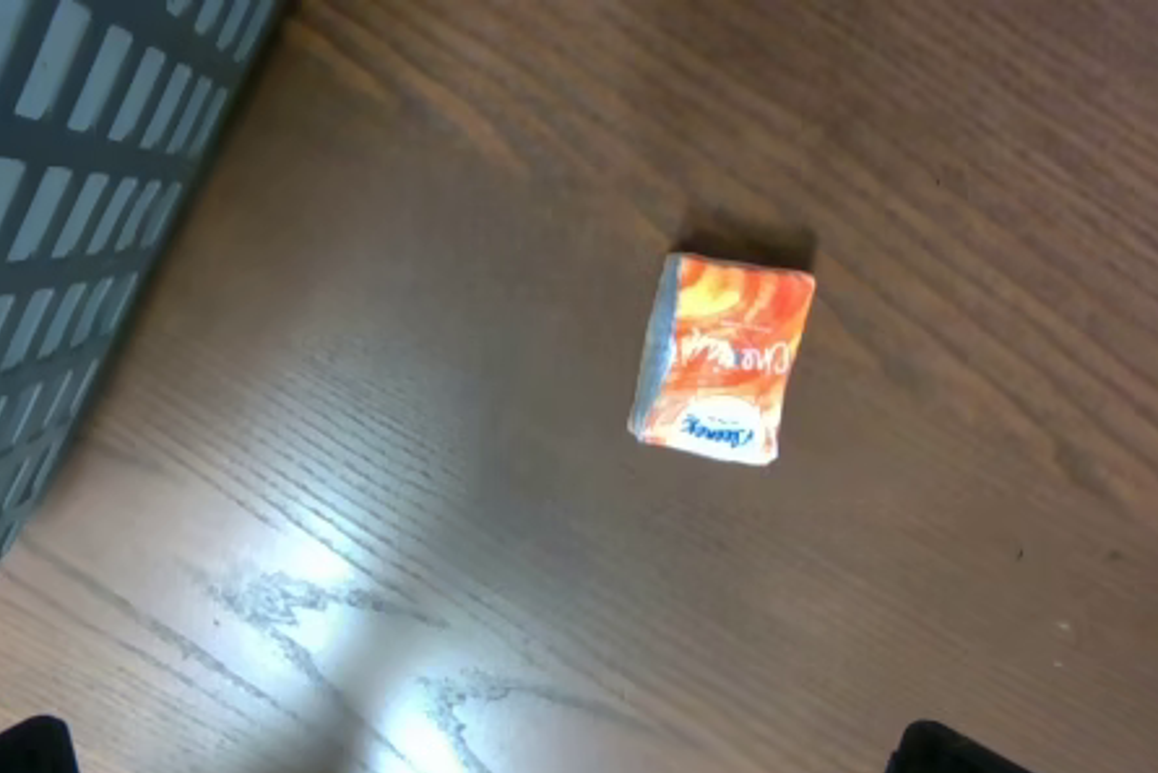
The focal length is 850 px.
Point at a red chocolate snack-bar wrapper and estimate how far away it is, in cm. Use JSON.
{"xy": [732, 308], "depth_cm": 31.6}
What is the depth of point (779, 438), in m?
0.353
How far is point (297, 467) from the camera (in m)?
0.369
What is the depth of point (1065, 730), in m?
0.372
